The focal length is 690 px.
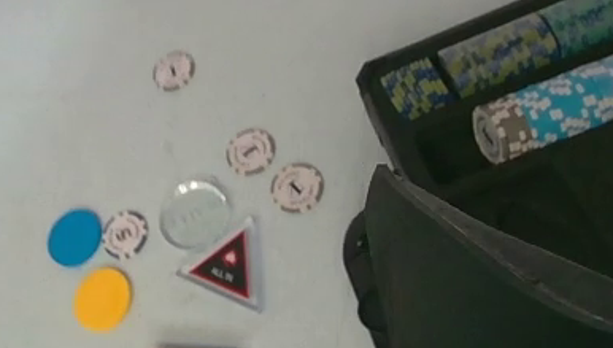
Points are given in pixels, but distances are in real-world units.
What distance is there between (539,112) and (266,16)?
0.871ft

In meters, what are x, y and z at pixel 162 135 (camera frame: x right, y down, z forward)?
(-0.126, -0.033, 0.587)

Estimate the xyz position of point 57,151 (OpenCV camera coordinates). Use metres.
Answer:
(-0.230, -0.019, 0.607)

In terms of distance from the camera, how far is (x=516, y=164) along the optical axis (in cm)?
44.7

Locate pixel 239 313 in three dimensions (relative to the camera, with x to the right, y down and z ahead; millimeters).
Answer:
(-51, 100, 505)

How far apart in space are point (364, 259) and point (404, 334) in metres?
0.348

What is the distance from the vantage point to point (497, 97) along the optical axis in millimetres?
471

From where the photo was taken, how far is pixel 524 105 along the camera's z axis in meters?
0.445

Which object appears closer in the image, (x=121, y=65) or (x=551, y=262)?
(x=551, y=262)

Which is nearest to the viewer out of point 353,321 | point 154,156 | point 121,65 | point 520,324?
point 520,324

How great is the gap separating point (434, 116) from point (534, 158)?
0.066m

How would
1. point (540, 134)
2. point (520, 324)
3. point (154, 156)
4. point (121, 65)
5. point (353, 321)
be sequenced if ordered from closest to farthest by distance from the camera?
point (520, 324) → point (540, 134) → point (353, 321) → point (154, 156) → point (121, 65)

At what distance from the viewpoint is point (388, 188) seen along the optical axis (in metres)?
0.142

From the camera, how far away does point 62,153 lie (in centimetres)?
60.5

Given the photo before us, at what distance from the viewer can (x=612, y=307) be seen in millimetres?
89

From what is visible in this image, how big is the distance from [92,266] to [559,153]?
1.150 feet

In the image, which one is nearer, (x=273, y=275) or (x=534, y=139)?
(x=534, y=139)

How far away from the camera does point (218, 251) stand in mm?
523

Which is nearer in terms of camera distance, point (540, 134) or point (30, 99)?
point (540, 134)

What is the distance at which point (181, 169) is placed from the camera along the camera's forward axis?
567mm

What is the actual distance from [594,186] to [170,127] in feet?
1.066

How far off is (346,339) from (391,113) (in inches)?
6.08

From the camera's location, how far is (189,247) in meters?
0.535
